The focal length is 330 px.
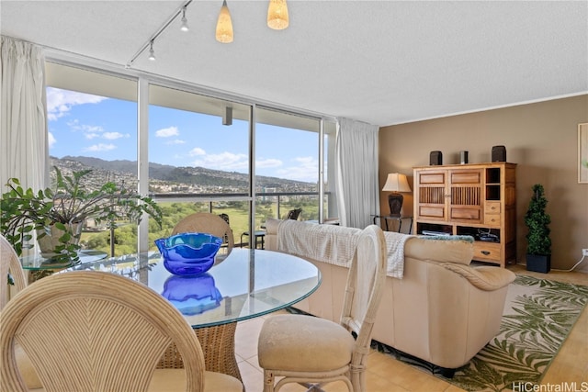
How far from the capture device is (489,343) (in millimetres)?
2359

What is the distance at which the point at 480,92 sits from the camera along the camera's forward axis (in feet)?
13.6

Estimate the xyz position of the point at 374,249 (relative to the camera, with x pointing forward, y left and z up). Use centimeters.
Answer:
(139, -34, -23)

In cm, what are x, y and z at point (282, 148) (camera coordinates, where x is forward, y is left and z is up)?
(509, 18, 74)

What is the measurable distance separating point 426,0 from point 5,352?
2.60 m

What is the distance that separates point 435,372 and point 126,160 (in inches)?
134

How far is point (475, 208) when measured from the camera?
4.69 meters

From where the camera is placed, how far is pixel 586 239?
4258mm

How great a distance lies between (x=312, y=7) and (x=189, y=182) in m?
2.57

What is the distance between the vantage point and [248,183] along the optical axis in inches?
180

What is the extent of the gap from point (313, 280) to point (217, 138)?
3.22m

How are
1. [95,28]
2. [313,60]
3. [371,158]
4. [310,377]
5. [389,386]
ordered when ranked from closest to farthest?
[310,377] → [389,386] → [95,28] → [313,60] → [371,158]

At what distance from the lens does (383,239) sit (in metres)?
1.31

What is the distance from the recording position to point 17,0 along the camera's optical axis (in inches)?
83.8

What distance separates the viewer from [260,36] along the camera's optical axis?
2.62m

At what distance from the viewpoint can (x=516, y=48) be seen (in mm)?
2822

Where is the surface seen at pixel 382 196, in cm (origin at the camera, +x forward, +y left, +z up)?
(650, -176, 0)

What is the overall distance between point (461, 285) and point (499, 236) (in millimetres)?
3292

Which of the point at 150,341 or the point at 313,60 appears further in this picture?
the point at 313,60

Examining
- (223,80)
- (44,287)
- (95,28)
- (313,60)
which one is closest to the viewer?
(44,287)

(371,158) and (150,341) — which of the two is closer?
(150,341)

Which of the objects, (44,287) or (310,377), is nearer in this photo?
(44,287)

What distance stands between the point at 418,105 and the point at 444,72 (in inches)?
54.7
